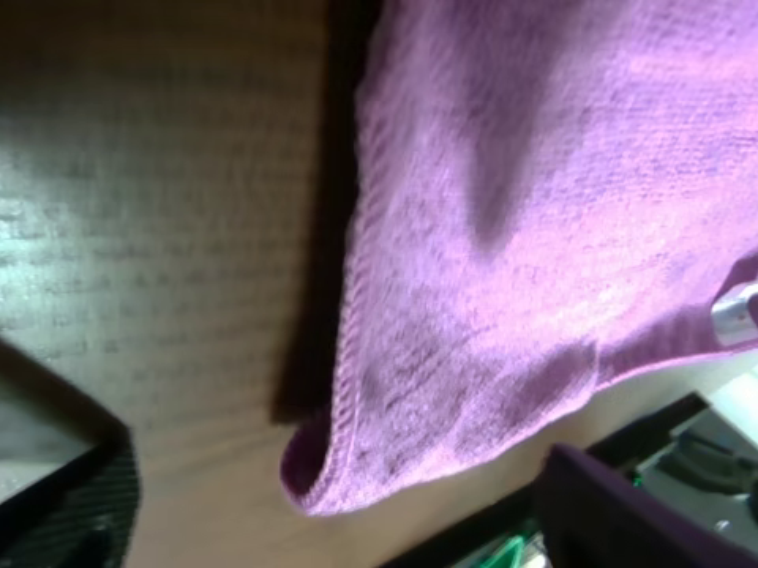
Query: If the white tag near [736, 330] must end up exactly halfway across the photo, which way does it travel, right or left?
Result: left
Query: Suppose the white tag near [736, 330] gets bumped leftward in the photo. Does that move it toward the centre?
Result: yes
Query: After spinning the image a half circle, would the lilac cloth near [597, 149] lie left or right of centre?
Result: left
Query: Pushing the lilac cloth near [597, 149] leftward: does that bring it nearer the image centre?
Result: yes
